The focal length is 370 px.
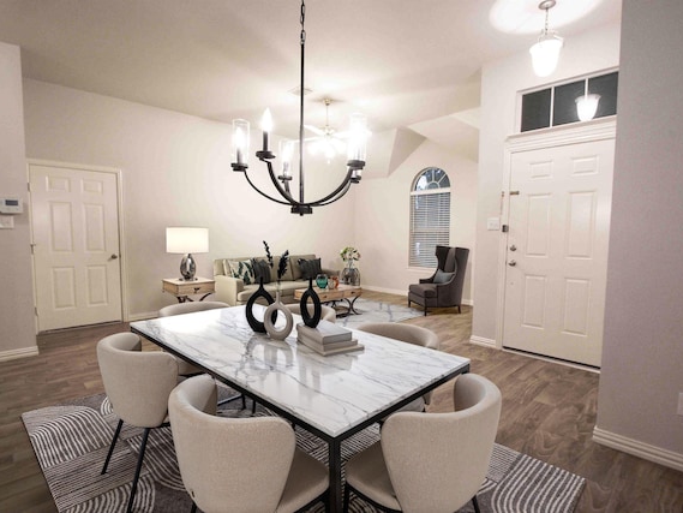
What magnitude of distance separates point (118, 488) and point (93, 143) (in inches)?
163

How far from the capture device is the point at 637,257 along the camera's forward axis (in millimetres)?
1997

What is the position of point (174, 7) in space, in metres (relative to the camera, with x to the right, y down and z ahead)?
(-1.22, -1.82, 2.74)

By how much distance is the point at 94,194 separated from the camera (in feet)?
15.0

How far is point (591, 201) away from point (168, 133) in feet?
16.5

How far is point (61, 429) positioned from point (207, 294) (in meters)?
2.93

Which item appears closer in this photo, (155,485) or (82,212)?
(155,485)

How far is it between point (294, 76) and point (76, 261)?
3.38 metres

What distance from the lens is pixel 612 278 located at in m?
2.09

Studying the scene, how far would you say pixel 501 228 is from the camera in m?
3.75

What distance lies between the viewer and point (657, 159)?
6.31ft

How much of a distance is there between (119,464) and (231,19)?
3075 mm

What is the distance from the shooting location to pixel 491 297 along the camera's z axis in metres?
3.89

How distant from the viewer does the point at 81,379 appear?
120 inches

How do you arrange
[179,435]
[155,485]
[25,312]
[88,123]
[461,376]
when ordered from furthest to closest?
1. [88,123]
2. [25,312]
3. [155,485]
4. [461,376]
5. [179,435]

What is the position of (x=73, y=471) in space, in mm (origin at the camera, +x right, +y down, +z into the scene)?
(-1355, 1088, 1891)

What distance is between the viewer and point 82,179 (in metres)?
4.47

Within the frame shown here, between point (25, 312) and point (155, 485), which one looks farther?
point (25, 312)

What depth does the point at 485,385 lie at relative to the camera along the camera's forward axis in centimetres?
128

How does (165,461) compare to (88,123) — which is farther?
(88,123)

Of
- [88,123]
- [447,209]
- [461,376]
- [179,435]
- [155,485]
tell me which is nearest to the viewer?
[179,435]

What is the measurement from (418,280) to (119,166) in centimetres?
502

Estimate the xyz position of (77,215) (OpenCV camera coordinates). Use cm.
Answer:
(-316, -49, 447)
